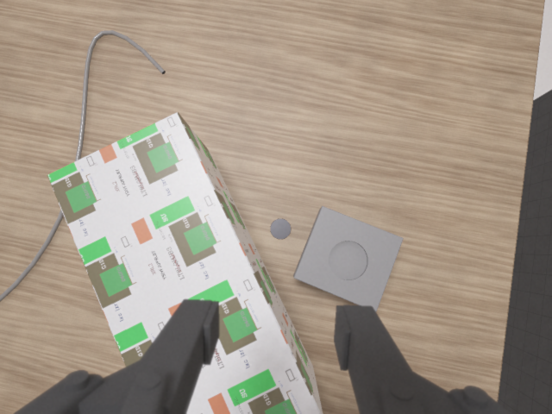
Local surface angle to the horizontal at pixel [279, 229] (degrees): 0 deg
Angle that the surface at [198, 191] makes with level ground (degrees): 0 deg
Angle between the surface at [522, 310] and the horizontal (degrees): 90 deg
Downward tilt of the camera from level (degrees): 83 deg
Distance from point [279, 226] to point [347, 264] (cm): 7 centimeters
